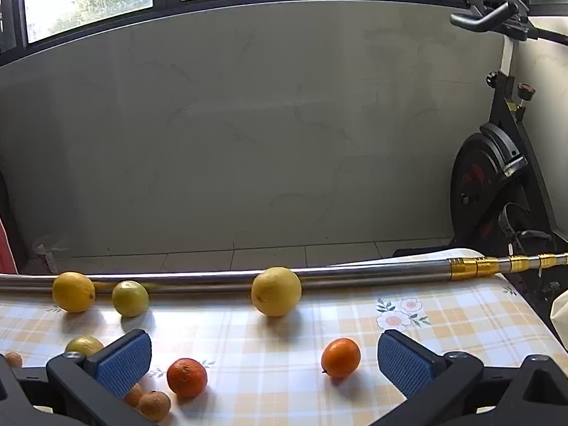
By true physical size, the smaller of the big yellow lemon and the mandarin is the mandarin.
The side of the image the mandarin must move toward to reach the big yellow lemon is the right.
The vertical direction in the picture that takes the big yellow lemon to the mandarin is down.
